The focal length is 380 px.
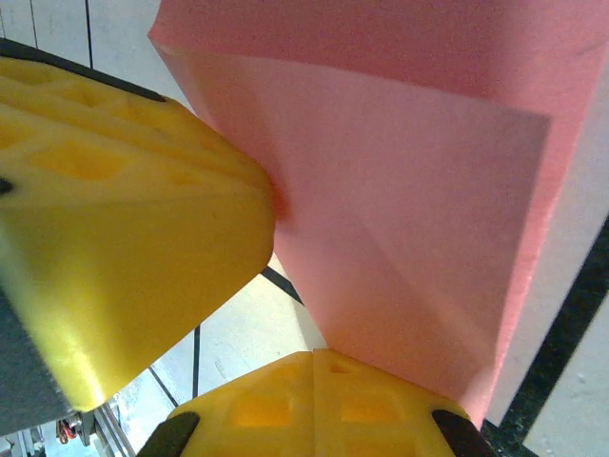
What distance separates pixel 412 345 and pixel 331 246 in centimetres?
2.5

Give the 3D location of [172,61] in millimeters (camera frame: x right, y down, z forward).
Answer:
(-36, -47, 103)

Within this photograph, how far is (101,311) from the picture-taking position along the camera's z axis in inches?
1.93

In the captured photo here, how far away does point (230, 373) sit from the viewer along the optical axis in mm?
131

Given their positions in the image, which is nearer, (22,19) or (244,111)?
(244,111)

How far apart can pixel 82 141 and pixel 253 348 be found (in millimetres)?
81

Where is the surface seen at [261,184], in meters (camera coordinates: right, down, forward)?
(-0.008, -0.009, 0.067)

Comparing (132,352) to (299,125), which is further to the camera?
(299,125)

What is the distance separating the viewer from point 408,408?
6.3 centimetres

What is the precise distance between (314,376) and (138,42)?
0.421 feet

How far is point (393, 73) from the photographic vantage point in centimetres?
6.3

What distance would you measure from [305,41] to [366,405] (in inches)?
2.83

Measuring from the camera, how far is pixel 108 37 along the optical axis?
0.494 ft

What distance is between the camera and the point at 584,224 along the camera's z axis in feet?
0.16

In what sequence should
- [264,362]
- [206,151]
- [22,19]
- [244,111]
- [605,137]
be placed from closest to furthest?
[605,137] < [206,151] < [244,111] < [264,362] < [22,19]

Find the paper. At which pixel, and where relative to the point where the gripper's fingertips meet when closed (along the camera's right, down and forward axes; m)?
(400, 190), offset (0.015, -0.042, -0.027)

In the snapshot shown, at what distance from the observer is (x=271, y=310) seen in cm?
10.6

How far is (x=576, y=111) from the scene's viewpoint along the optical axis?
0.05 metres
